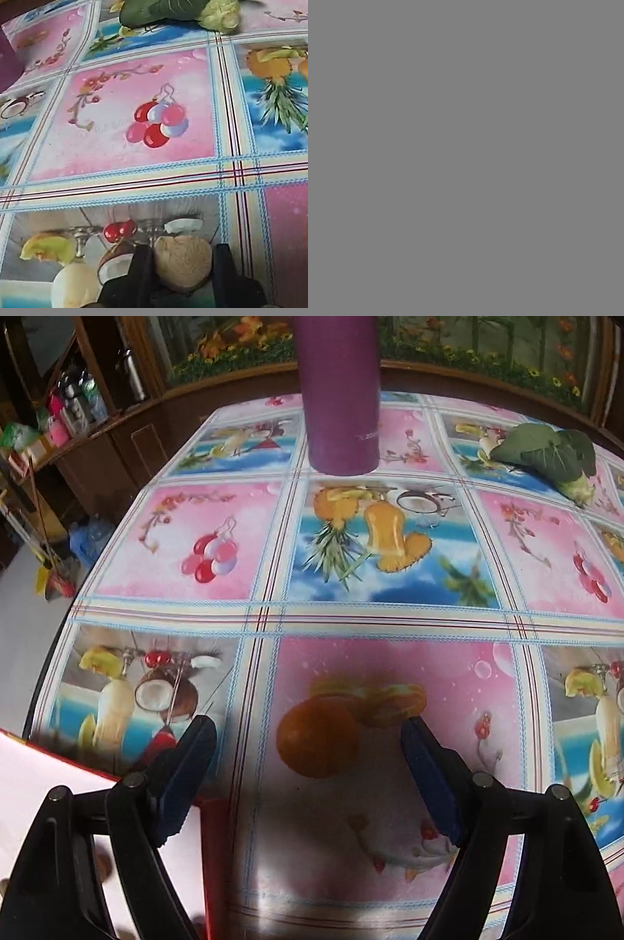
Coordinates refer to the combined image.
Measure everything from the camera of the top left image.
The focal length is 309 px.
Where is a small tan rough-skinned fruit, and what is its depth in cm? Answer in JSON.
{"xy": [183, 266], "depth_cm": 11.8}
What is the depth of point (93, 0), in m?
0.338
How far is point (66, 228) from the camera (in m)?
0.157
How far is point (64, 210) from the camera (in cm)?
16.5
